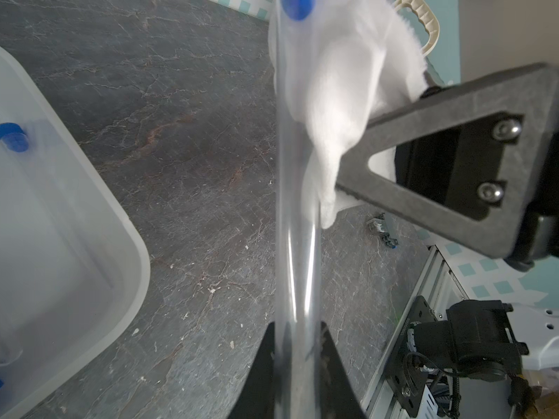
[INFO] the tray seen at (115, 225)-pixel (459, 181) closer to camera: pixel (459, 181)
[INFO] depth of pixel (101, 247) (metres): 0.213
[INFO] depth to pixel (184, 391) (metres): 0.210
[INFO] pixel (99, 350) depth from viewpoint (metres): 0.146
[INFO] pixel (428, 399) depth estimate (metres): 0.360
